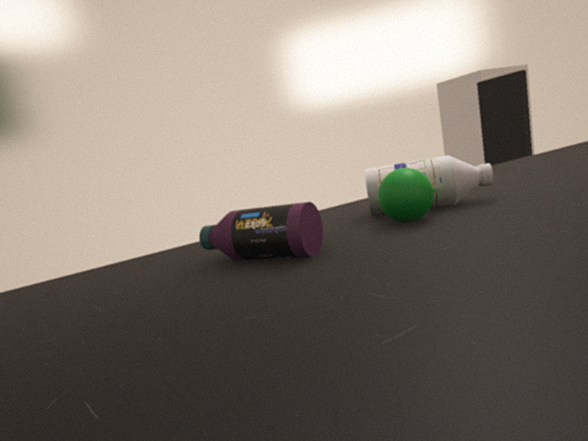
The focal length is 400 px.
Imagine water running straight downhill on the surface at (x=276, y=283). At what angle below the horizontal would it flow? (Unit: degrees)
0

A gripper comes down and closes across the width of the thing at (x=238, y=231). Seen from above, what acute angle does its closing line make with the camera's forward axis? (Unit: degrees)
26

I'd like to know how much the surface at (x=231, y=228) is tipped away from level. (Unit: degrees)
61

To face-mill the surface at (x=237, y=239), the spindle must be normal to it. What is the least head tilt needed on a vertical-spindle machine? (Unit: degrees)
86

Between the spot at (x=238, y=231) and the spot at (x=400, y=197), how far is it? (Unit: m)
0.19

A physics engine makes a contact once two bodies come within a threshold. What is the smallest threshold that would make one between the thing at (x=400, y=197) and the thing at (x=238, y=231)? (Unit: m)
0.09

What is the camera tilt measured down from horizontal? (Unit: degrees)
10

